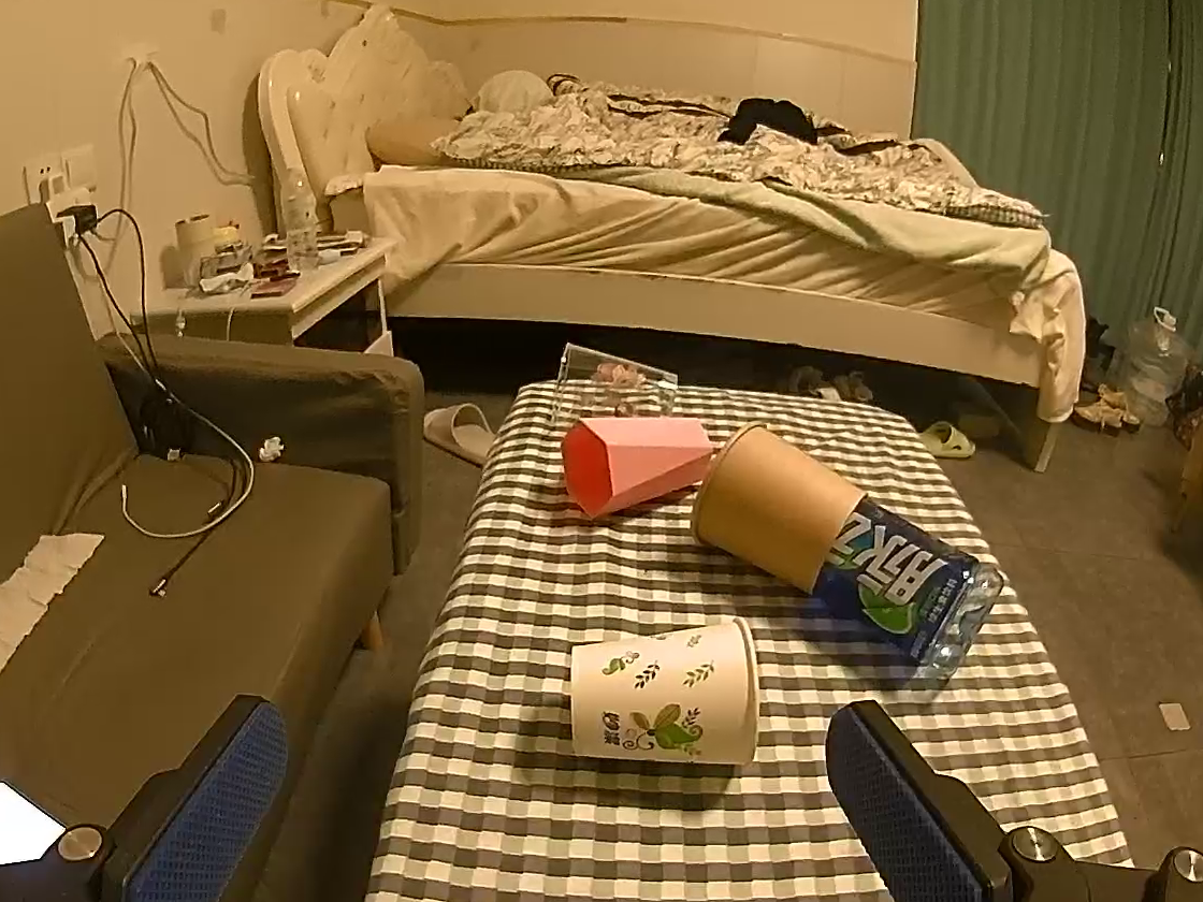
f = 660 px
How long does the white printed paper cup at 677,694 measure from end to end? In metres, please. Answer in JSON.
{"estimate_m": 0.082}
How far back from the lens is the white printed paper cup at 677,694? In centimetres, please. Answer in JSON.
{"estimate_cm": 27.3}
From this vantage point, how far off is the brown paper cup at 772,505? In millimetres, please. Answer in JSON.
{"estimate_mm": 380}
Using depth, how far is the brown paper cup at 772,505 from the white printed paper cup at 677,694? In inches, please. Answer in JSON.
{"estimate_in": 6.2}
